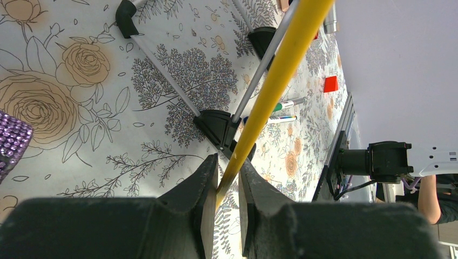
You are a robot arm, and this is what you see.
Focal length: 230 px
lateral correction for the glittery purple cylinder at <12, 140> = left
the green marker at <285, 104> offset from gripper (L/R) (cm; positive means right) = 9
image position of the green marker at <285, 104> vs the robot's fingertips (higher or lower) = higher
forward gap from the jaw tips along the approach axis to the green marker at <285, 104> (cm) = 18
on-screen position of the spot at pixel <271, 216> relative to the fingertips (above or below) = below
